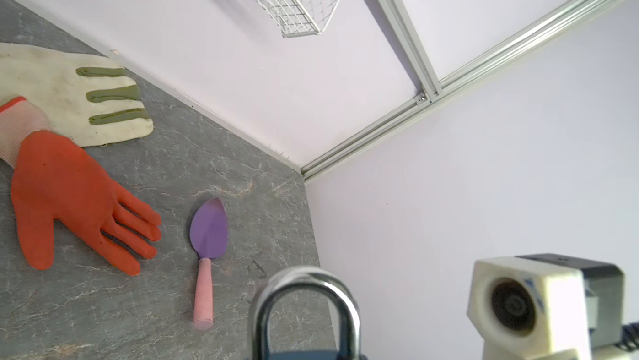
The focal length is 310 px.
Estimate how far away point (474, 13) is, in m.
0.588
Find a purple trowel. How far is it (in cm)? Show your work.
Pixel: (210, 229)
Opposite edges: (209, 200), (209, 327)
Size in pixels = 327 − 200 = 127 px
True size ≈ 20.0 cm
Depth = focal length × true size ÷ size in pixels = 310 × 20.0 ÷ 127 = 48.8 cm
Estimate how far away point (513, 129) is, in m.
0.643
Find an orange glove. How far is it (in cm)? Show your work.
Pixel: (63, 187)
Opposite edges: (19, 239), (91, 157)
Size in pixels = √((91 − 19)² + (239 − 157)²) = 109 px
True size ≈ 11.5 cm
Depth = focal length × true size ÷ size in pixels = 310 × 11.5 ÷ 109 = 32.7 cm
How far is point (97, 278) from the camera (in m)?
0.357
